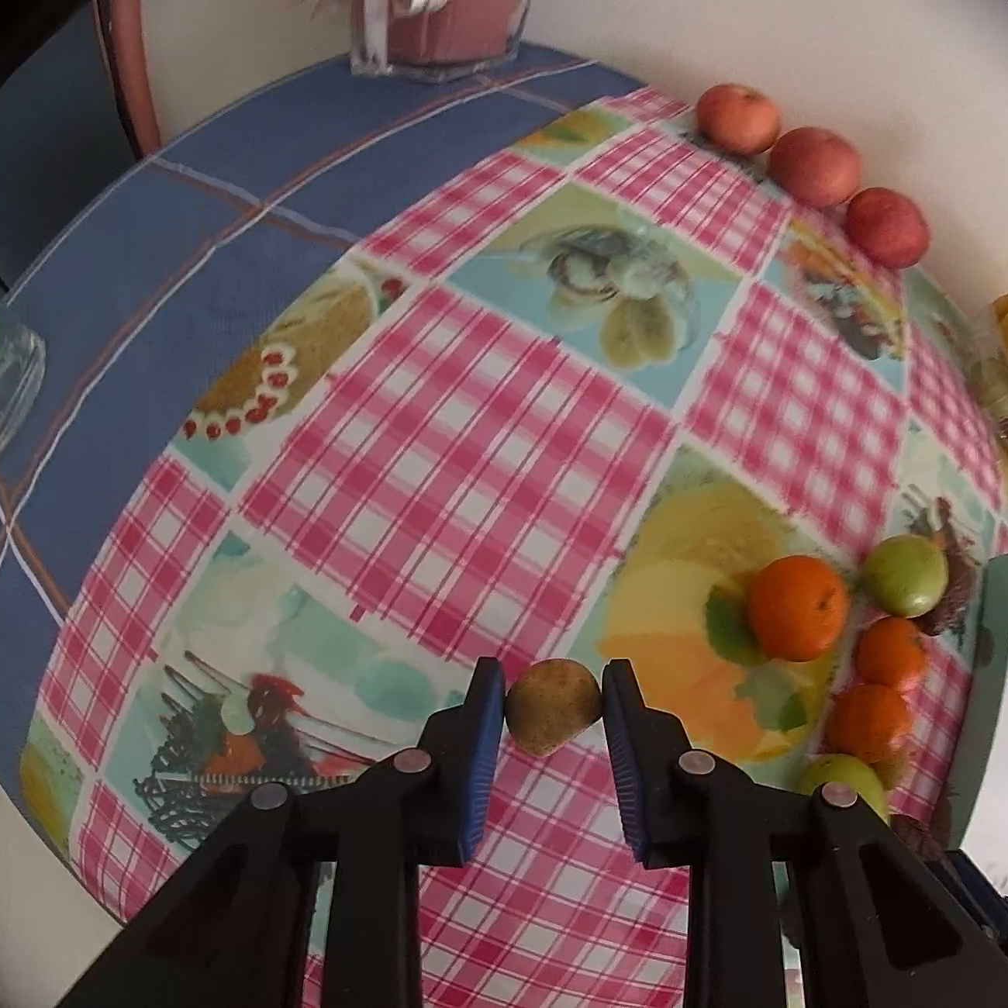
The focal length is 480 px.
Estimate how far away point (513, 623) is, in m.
0.15
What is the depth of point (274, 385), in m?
0.16
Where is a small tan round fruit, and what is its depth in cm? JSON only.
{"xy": [554, 698], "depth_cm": 11.7}
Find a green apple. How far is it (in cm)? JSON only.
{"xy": [903, 572], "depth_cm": 16.0}
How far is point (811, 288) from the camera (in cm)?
22.9
